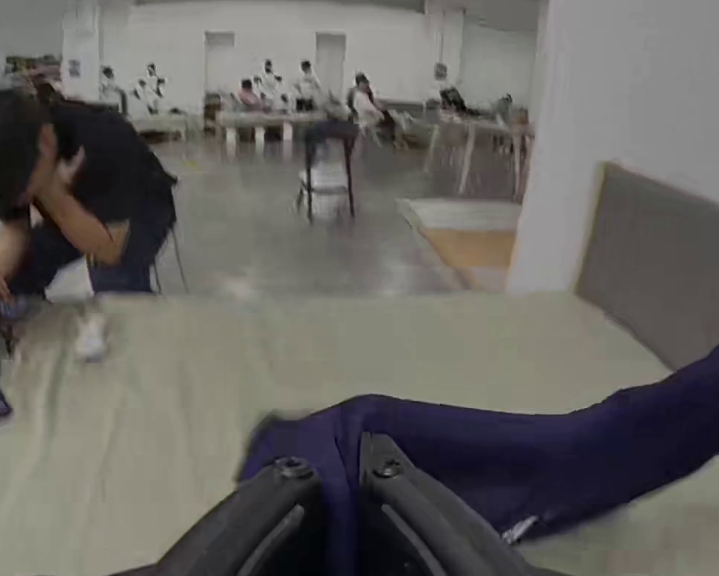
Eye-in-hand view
how far away is the point at 171,380 from the camera in this shot
I need it in centimetres. Format: JSON
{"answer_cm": 66.9}
So is the point at 316,168 further from the camera than 590 cm, would you say? Format: JSON
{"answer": false}
Guess how far the point at 32,551 is from the lens. I need it in centimetres. Format: JSON
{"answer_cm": 33.9}
Please determine how far apart the point at 355,381 and the point at 248,354 are. I need it in centimetres. Format: JSON
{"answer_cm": 21.0}
Who's closer to the camera, the point at 248,354 or the point at 391,125? Format: JSON
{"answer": "point at 248,354"}
